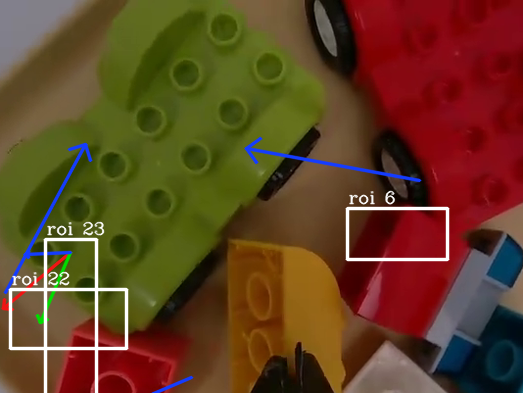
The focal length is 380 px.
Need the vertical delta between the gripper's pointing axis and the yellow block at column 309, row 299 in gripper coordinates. That's 0.016 m up, gripper frame.
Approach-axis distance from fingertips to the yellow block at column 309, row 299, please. Around 0.011 m forward.
